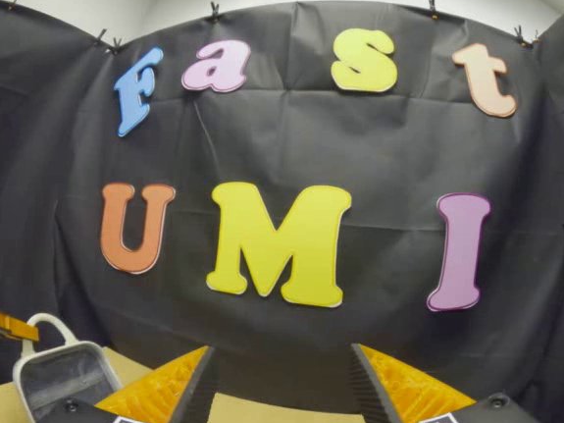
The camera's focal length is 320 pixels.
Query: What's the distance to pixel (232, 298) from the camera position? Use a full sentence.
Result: In camera coordinates, pixel (232, 298) has a depth of 76.7 centimetres.
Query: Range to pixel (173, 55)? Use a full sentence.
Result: From the viewpoint of this photo, pixel (173, 55) is 108.5 centimetres away.
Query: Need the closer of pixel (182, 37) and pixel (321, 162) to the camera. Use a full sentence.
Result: When pixel (182, 37) and pixel (321, 162) are compared by distance to the camera, the closer is pixel (321, 162).
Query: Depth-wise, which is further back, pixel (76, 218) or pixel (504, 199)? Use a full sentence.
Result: Between pixel (76, 218) and pixel (504, 199), the object deeper in the scene is pixel (76, 218).
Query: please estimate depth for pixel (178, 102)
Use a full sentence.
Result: The z-distance from the camera to pixel (178, 102) is 100.9 centimetres.
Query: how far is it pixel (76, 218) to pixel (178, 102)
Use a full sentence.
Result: Measured in 3D, the distance from pixel (76, 218) to pixel (178, 102) is 63.8 centimetres.
